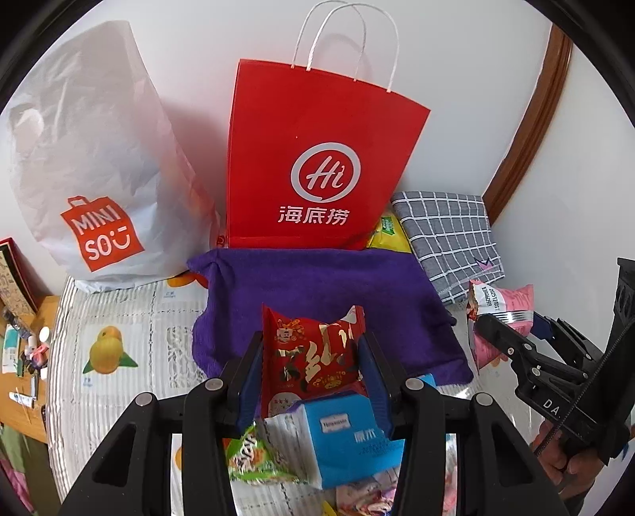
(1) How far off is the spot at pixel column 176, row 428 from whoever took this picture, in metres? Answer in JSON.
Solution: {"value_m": 0.060}
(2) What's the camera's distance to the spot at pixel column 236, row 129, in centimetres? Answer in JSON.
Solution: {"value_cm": 19.7}
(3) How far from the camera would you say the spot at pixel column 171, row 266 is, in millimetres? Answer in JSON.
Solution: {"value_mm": 278}
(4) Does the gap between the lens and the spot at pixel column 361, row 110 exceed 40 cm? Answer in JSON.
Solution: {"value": false}
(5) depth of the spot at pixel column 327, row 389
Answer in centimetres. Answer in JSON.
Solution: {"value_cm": 11.1}
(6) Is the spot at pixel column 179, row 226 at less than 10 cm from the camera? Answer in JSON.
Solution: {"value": false}
